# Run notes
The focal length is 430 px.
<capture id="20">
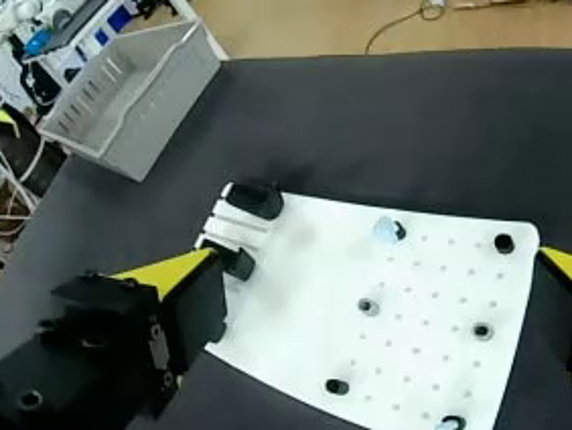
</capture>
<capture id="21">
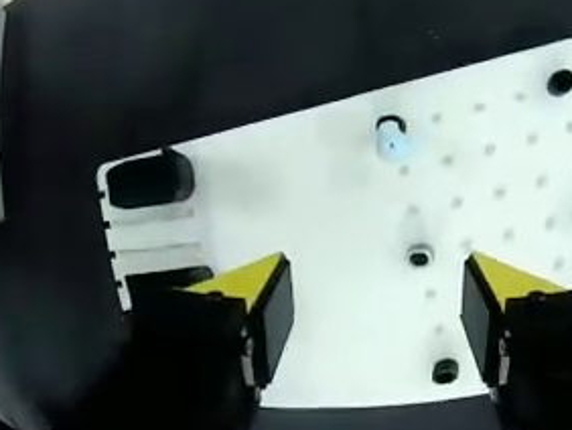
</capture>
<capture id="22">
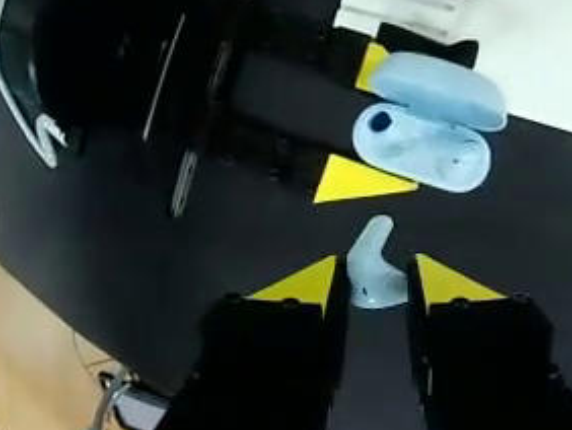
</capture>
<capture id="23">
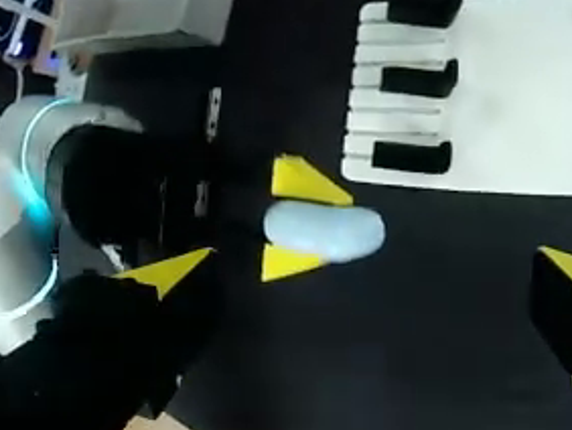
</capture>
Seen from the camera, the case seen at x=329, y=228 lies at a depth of 7 inches.
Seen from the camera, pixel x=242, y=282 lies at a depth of 17 inches.
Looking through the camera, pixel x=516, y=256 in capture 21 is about 7 inches away.
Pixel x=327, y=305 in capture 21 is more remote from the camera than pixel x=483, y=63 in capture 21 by 2 inches.
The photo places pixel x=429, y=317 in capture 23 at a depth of 12 inches.
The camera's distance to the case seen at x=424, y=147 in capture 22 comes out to 5 inches.
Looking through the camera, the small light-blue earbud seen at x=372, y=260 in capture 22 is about 4 inches away.
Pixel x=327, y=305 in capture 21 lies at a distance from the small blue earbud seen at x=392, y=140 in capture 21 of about 3 inches.
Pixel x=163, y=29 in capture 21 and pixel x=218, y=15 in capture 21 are 2 inches apart.
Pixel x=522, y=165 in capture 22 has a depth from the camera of 10 inches.
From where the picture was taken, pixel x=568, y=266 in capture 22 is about 10 inches away.
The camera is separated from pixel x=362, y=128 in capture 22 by 6 inches.
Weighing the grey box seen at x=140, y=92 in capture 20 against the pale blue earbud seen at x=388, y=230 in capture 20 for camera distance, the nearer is the pale blue earbud.
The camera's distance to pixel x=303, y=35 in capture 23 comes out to 15 inches.
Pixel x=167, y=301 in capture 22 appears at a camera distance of 14 inches.
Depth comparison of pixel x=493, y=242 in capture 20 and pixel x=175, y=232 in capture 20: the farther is pixel x=175, y=232 in capture 20.
